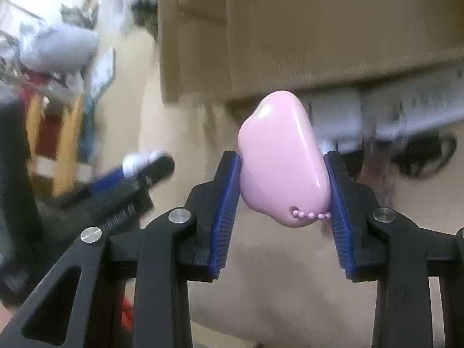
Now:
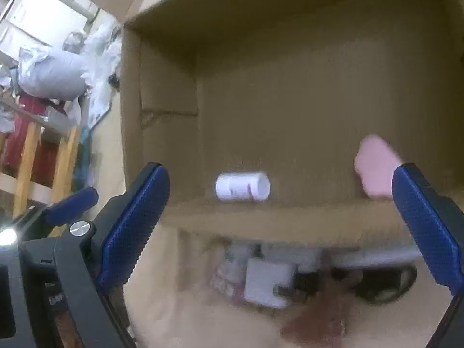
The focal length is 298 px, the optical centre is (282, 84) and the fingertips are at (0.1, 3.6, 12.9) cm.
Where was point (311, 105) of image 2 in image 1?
out of view
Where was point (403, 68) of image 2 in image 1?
out of view
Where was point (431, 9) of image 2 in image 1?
out of view
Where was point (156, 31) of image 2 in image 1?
out of view
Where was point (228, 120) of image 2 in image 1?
[258, 22]
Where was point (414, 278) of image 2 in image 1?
[454, 147]
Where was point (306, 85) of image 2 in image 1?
out of view
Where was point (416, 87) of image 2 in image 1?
out of view
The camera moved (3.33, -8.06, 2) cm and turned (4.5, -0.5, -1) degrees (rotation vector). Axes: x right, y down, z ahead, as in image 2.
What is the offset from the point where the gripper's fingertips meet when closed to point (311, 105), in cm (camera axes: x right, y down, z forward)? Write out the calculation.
Same point in image 1: out of view, so can't triangulate
Depth ~ 26.2 cm
Right of the camera = (x - centre x) * depth / focal length = (311 - 282) * 26.2 / 298 = 2.5 cm
Down from the camera = (y - centre y) * depth / focal length = (105 - 84) * 26.2 / 298 = 1.8 cm
Offset = (right, down, depth) - fingertips = (2.5, 1.8, 26.2) - (0.1, 3.6, 12.9) = (2.4, -1.8, 13.3) cm
If I closed now, would that point be between the fingertips? no
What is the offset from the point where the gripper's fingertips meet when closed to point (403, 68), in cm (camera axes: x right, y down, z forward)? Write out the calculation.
Same point in image 1: out of view, so can't triangulate
Depth ~ 22.9 cm
Right of the camera ~ 9.8 cm
Down from the camera ~ -1.4 cm
Offset = (right, down, depth) - fingertips = (9.8, -1.4, 22.9) - (0.1, 3.6, 12.9) = (9.7, -5.0, 10.0) cm
If I closed now, would that point be between the fingertips? no
